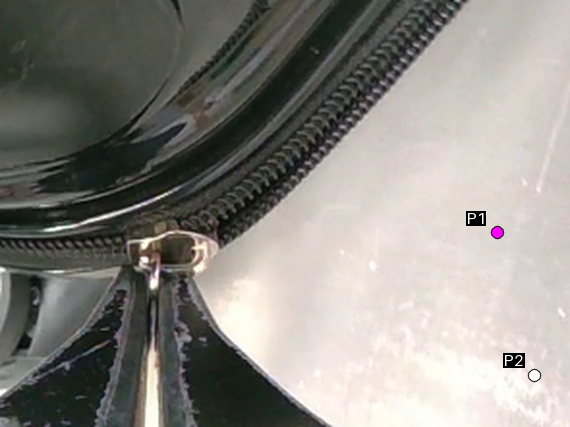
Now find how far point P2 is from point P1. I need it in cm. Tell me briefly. My estimate is 4.4 centimeters.
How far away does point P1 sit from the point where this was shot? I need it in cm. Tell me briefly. Estimated at 24.4 centimeters.
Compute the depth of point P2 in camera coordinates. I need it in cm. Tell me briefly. Somewhere near 23.6 centimeters.
